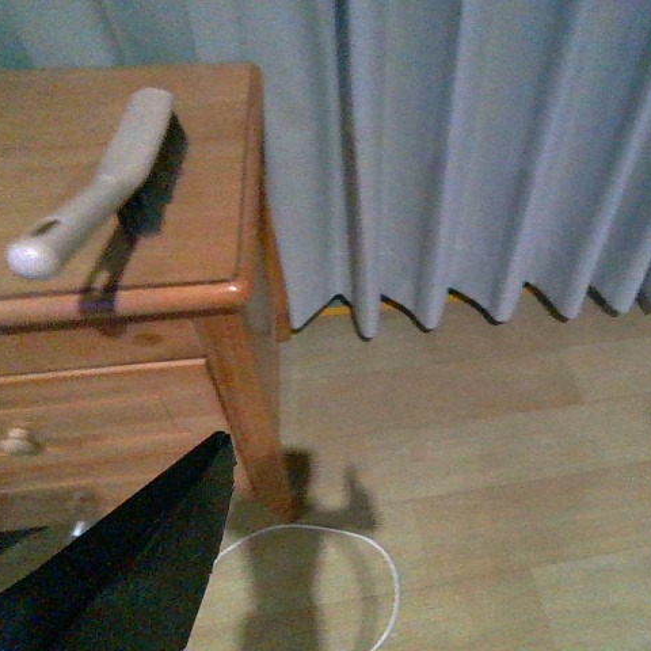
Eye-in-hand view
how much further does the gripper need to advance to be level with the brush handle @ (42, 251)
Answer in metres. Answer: 0.185 m
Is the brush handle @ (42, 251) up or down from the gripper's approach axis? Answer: down
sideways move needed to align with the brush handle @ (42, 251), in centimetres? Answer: left by 19.7 cm
